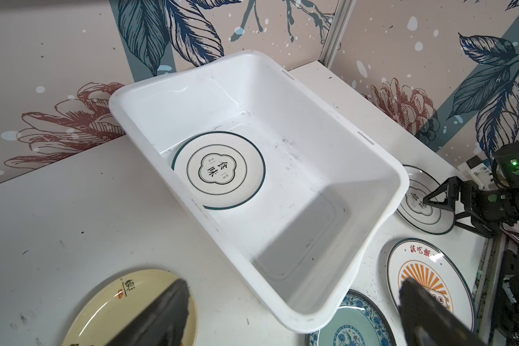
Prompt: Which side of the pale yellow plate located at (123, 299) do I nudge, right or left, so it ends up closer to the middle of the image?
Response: Left.

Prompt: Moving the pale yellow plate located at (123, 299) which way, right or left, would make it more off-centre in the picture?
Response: Left.

